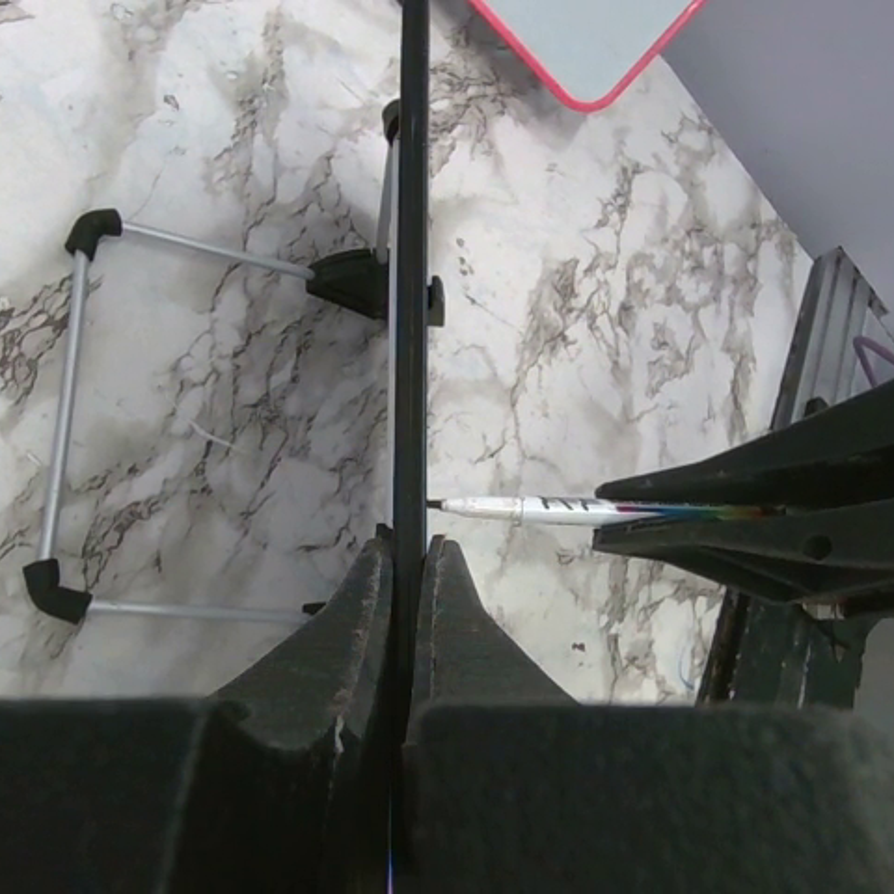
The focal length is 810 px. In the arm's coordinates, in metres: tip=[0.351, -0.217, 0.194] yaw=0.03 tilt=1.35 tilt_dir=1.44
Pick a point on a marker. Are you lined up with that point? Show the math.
Marker: at (524, 511)
Where the gripper would land if it went straight down: (131, 684)
Error right in the image ≈ 0.104 m
Error up in the image ≈ 0.058 m
Image right, in the arm's axes = (cos(yaw), sin(yaw)) = (cos(0.03), sin(0.03)) = (1.000, 0.030)
Image up, in the arm's axes = (-sin(yaw), cos(yaw)) = (-0.030, 1.000)
Move = error right × image right + error up × image up = 0.104 × (1.000, 0.030) + 0.058 × (-0.030, 1.000) = (0.102, 0.061) m
New position = tip + move = (0.351, -0.217) + (0.102, 0.061) = (0.453, -0.156) m
Length of the move = √(0.102² + 0.061²) = 0.119 m
Lined up (within 0.02 m)? 0.119 ≥ 0.02, so no
